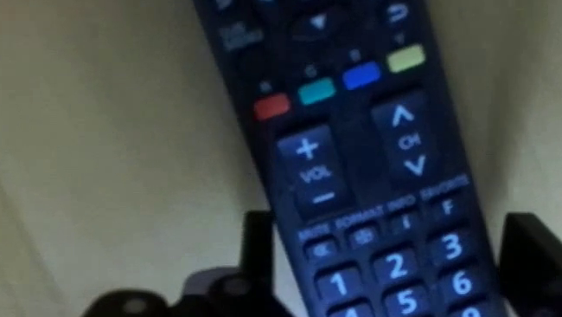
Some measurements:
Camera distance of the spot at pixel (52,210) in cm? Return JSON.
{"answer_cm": 17.1}
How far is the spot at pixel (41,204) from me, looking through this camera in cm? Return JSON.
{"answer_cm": 17.1}
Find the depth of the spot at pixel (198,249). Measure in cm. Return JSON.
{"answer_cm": 17.8}
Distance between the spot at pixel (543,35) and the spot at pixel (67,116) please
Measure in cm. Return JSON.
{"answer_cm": 12.8}
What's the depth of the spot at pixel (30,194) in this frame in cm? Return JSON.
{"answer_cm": 17.0}
